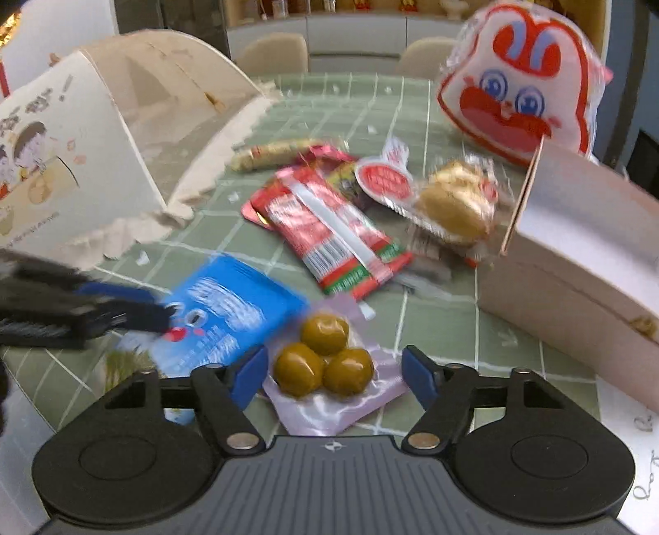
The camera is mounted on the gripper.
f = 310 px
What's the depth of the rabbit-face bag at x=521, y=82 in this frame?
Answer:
About 9.8 in
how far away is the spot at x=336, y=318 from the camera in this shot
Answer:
About 6.6 in
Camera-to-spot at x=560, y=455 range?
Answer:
About 1.6 in
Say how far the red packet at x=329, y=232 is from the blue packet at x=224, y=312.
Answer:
About 3.8 in
